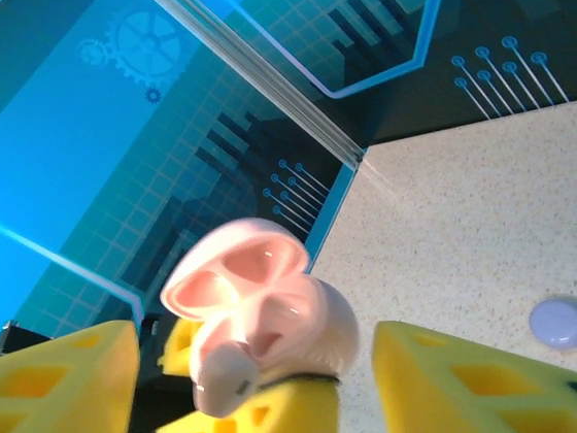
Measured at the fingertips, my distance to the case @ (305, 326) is 1.4 cm.
